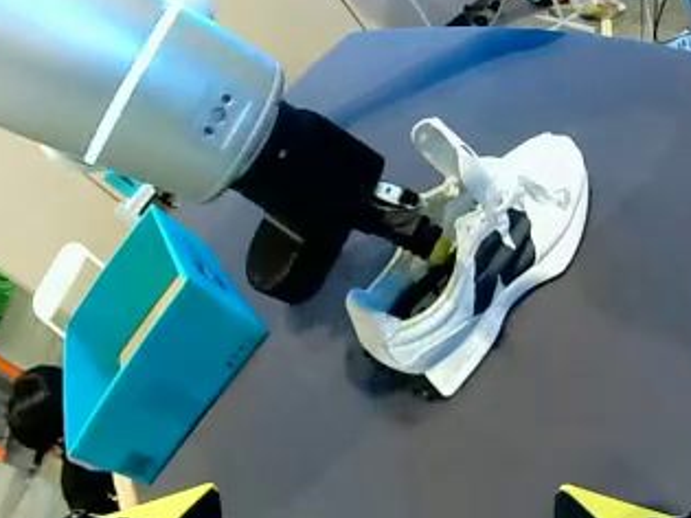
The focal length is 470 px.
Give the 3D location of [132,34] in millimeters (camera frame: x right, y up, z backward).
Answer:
(-99, 106, -180)

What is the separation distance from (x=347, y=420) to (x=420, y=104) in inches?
19.97

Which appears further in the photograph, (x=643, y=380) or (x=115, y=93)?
(x=643, y=380)

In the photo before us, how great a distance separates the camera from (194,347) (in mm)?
549

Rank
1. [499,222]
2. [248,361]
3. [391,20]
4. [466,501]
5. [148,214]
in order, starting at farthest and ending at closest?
[391,20] > [148,214] > [248,361] > [499,222] > [466,501]

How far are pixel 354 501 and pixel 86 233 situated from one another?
2.57 metres

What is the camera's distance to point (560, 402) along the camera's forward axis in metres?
0.33

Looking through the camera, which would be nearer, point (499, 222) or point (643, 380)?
point (643, 380)

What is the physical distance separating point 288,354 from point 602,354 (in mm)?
361

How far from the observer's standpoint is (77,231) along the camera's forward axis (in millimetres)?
2386

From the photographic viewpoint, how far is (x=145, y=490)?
0.58 metres

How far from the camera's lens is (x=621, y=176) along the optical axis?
41.0 centimetres

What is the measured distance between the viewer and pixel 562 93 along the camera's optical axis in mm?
535

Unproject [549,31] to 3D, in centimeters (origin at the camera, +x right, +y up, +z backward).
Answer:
(31.7, 38.2, -64.0)

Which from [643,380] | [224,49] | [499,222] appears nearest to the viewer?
[224,49]

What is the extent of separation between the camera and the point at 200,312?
539mm

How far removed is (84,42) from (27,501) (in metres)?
4.23

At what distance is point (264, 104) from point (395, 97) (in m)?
0.60

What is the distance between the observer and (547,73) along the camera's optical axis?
0.58 m

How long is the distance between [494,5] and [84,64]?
114.05 inches

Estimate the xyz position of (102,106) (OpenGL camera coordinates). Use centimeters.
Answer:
(-11.4, 7.4, -18.9)

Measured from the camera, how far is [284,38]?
215.3cm

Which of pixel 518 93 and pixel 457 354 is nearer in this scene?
pixel 457 354
